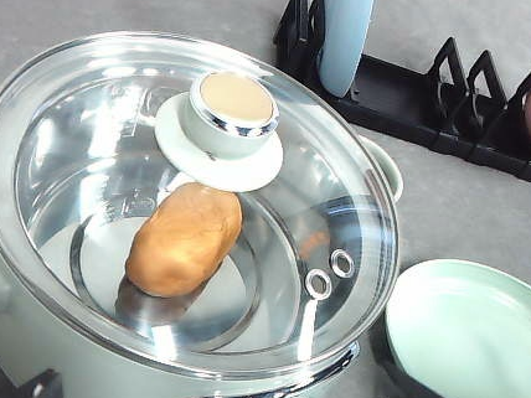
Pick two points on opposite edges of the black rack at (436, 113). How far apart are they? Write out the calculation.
Actual size: about 11.0 cm
Opposite edges: (425, 146), (459, 58)
Size in the image = sqrt((459 - 425)^2 + (146 - 58)^2) = 94 px
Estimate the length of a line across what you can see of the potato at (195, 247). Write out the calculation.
Actual size: about 5.3 cm
Opposite edges: (153, 214), (218, 266)
Size in the image = sqrt((218 - 153)^2 + (266 - 214)^2) = 83 px
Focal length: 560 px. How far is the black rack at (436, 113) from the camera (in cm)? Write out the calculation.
Distance = focal length * actual size / size in the image = 560 * 11.0 / 94 = 65.5 cm
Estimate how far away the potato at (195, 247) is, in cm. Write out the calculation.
Distance = focal length * actual size / size in the image = 560 * 5.3 / 83 = 35.8 cm
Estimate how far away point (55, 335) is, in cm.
26.0
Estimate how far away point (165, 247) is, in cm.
33.3
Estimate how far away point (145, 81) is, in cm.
37.5
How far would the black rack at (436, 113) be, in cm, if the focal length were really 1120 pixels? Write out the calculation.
Distance = focal length * actual size / size in the image = 1120 * 11.0 / 94 = 131.1 cm
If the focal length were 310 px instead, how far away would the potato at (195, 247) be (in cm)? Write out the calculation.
Distance = focal length * actual size / size in the image = 310 * 5.3 / 83 = 19.8 cm
